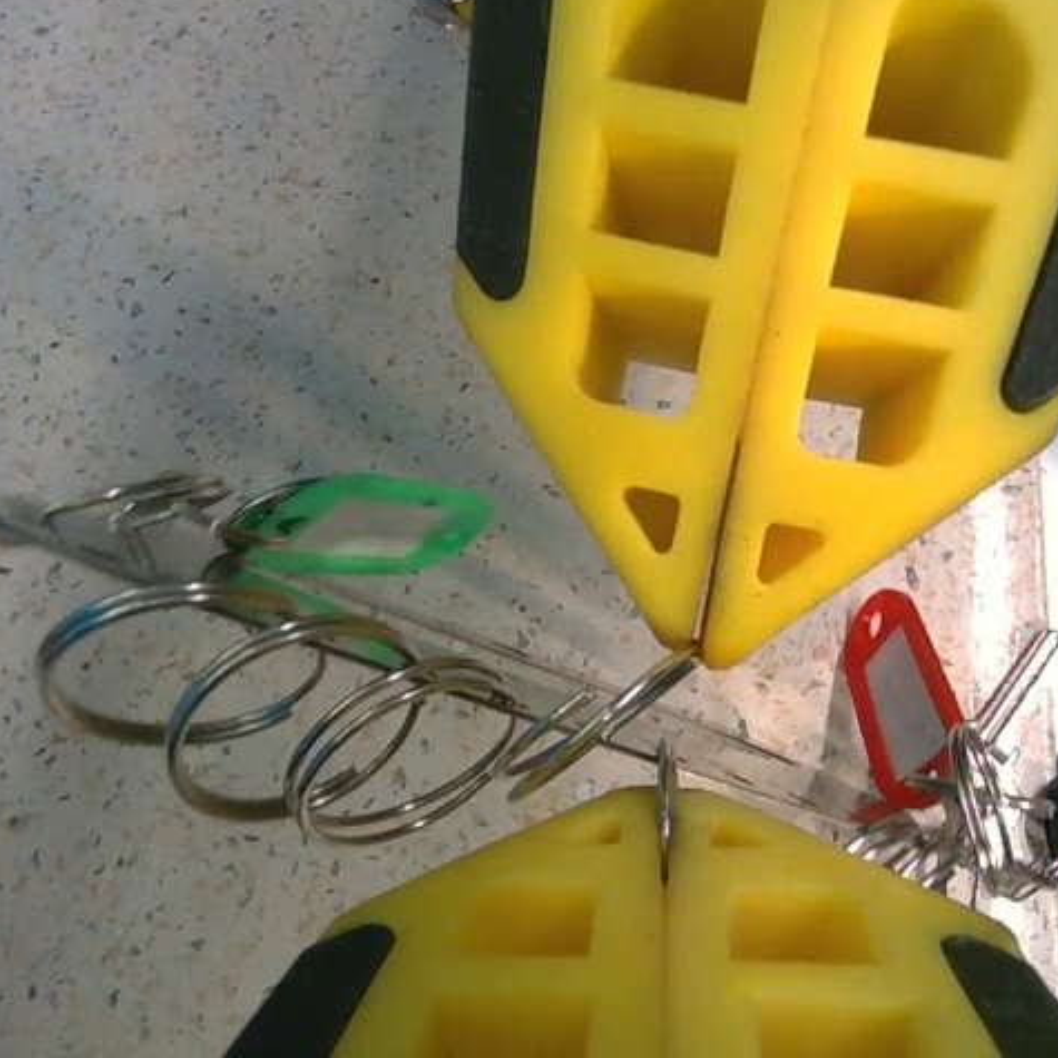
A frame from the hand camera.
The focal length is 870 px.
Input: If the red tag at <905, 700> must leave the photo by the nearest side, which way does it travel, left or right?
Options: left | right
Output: right
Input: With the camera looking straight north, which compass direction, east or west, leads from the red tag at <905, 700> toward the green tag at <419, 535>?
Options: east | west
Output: west
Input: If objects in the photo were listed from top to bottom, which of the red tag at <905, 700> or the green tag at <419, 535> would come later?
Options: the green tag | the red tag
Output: the red tag
